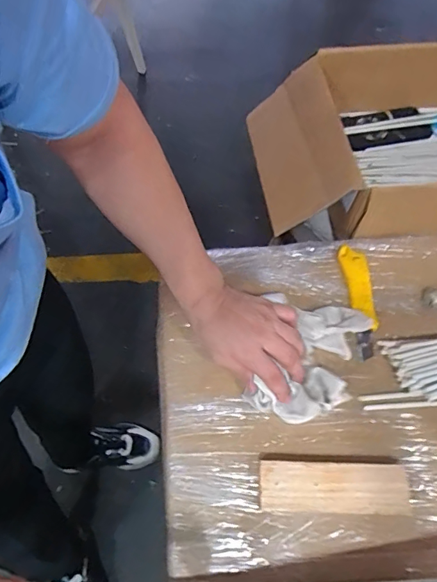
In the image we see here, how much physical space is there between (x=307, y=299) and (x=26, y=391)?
428 mm

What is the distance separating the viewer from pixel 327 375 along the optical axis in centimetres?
53.1

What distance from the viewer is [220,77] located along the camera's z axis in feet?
6.85

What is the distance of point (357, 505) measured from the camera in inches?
18.86

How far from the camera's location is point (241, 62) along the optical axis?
228.6 centimetres

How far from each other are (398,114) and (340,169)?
12.68 inches

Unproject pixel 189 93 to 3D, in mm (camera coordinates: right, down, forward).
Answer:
(-138, -936, 2090)

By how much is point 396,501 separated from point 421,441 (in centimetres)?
8.5

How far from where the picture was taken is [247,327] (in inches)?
20.11

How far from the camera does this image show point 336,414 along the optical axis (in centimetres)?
55.2

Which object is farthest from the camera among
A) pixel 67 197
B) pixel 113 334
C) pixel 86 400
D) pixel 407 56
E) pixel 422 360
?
pixel 67 197

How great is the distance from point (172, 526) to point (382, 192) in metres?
0.51

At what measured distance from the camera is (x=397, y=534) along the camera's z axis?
49.1 cm

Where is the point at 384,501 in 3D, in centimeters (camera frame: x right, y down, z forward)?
(18.1, 23.0, 48.1)

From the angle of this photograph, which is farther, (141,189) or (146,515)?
(146,515)

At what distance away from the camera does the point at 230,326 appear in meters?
0.51

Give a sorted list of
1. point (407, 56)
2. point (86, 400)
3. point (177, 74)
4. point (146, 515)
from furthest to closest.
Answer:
point (177, 74) > point (146, 515) > point (86, 400) > point (407, 56)

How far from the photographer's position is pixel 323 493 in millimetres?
485

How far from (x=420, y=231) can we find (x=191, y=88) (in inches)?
68.86

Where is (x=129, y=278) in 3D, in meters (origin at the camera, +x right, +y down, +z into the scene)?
(-0.305, -0.043, 1.505)

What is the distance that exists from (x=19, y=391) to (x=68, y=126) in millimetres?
415

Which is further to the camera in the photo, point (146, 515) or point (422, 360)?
point (146, 515)

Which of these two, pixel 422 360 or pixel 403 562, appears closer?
pixel 403 562
